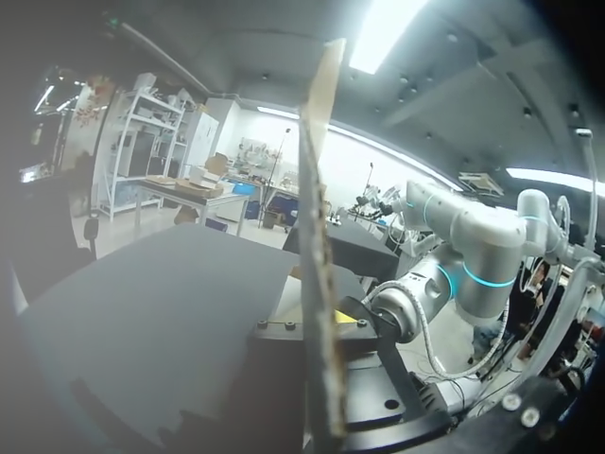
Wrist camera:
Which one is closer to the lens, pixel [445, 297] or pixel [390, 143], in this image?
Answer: Pixel [445, 297]
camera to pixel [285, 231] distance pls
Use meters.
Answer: Around 3.94 metres
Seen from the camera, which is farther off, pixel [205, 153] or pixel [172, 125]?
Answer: Pixel [205, 153]
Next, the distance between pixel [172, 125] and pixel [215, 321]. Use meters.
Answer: Around 3.43 metres
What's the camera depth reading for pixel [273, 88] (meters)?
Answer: Around 3.61 metres
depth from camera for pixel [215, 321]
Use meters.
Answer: Around 0.29 metres
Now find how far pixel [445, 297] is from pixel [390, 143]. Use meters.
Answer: Around 4.81 metres
